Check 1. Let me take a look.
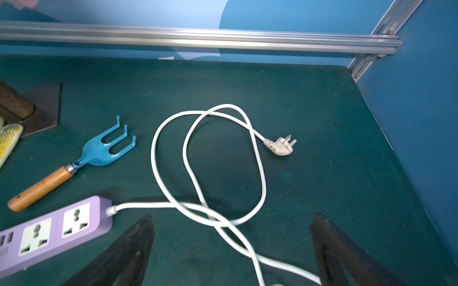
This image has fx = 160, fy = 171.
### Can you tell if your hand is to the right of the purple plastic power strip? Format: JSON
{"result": true}

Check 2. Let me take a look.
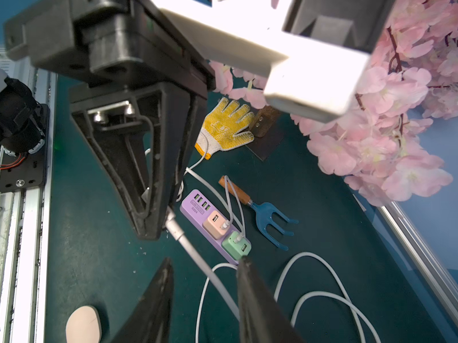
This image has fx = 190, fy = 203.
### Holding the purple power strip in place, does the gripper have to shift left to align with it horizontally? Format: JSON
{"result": true}

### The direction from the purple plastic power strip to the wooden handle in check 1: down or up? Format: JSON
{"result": "up"}

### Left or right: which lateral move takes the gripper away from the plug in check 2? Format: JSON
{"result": "left"}

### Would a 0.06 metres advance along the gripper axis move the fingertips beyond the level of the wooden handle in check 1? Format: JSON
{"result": false}

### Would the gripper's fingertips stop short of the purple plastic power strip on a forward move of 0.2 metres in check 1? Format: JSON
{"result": false}

